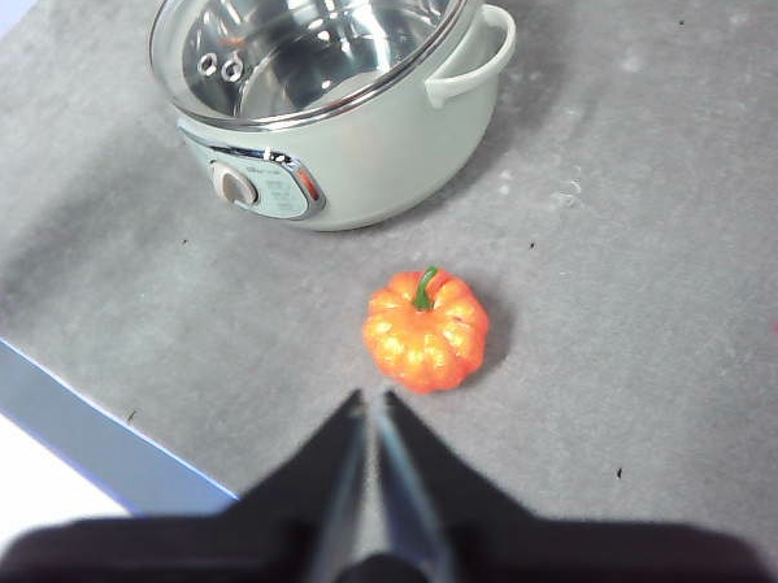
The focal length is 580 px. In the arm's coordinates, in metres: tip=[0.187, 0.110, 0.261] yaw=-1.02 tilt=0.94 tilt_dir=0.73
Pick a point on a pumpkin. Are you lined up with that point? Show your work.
Pumpkin: pixel (425, 331)
Where the gripper would land if lowered straight down: (469, 553)
Offset right in the image ≈ -0.013 m
Offset up in the image ≈ 0.121 m
Image right, in the arm's axes = (cos(yaw), sin(yaw)) = (cos(-1.02), sin(-1.02)) = (0.523, -0.852)
Image up, in the arm's axes = (-sin(yaw), cos(yaw)) = (0.852, 0.523)
Move = offset right · image right + offset up · image up = -0.013 · (0.523, -0.852) + 0.121 · (0.852, 0.523) = (0.096, 0.074) m
New position = tip + move = (0.187, 0.110) + (0.096, 0.074) = (0.283, 0.184) m
Distance to move = √(0.096² + 0.074²) = 0.121 m
Lined up (within 0.02 m)? 0.121 ≥ 0.02, so no
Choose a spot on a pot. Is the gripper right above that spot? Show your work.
Pot: pixel (363, 148)
Where the gripper would land if lowered straight down: (469, 553)
Offset right in the image ≈ -0.042 m
Offset up in the image ≈ 0.230 m
Image right, in the arm's axes = (cos(yaw), sin(yaw)) = (cos(-1.02), sin(-1.02)) = (0.523, -0.852)
Image up, in the arm's axes = (-sin(yaw), cos(yaw)) = (0.852, 0.523)
Move = offset right · image right + offset up · image up = -0.042 · (0.523, -0.852) + 0.230 · (0.852, 0.523) = (0.174, 0.156) m
New position = tip + move = (0.187, 0.110) + (0.174, 0.156) = (0.361, 0.266) m
Distance to move = √(0.174² + 0.156²) = 0.234 m
Lined up (within 0.02 m)? 0.234 ≥ 0.02, so no
